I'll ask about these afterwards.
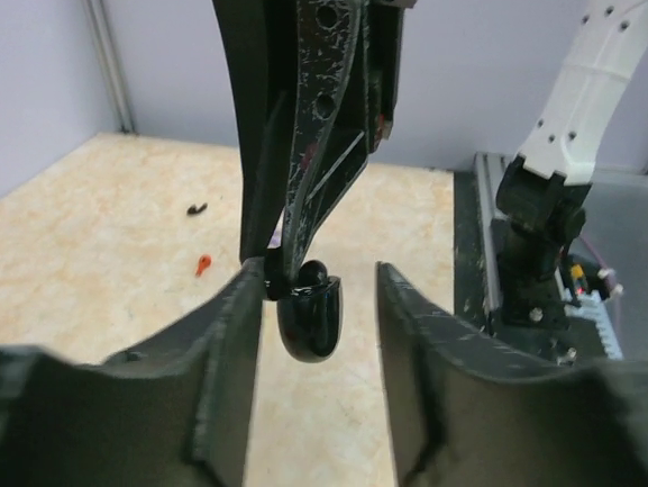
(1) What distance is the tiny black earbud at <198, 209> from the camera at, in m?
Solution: 0.670
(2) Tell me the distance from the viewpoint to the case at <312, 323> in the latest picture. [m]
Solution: 0.184
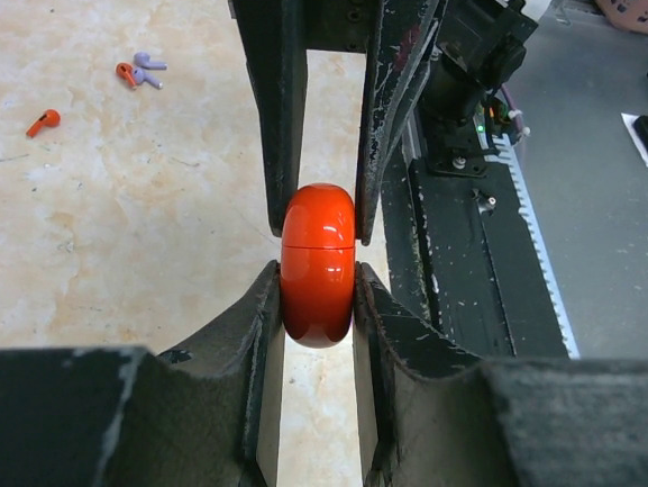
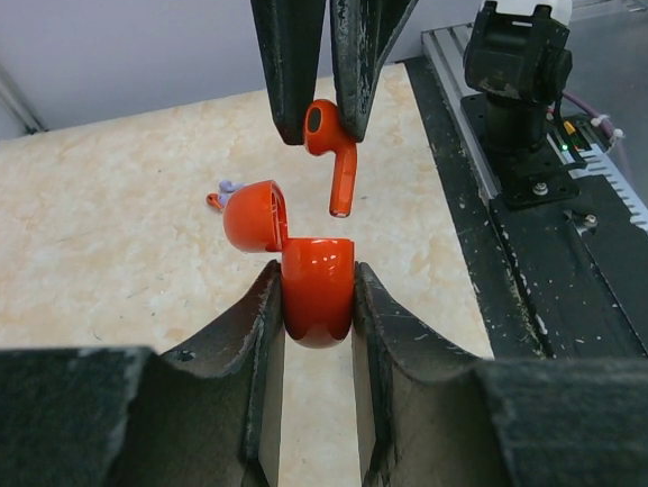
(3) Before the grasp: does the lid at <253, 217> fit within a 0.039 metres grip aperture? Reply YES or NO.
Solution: YES
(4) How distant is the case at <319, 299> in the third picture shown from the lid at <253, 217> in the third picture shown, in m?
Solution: 0.028
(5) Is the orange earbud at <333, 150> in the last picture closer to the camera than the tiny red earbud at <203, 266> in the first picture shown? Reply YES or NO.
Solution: YES
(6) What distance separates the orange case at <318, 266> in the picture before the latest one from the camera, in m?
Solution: 0.113
